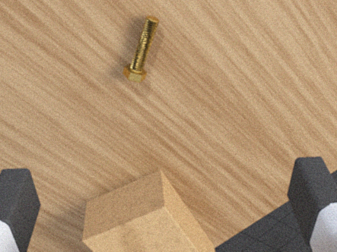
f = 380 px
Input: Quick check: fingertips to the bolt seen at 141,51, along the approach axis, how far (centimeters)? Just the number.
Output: 10.6
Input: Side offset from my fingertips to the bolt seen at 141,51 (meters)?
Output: 0.011 left
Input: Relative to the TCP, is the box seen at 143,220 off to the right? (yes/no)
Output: no
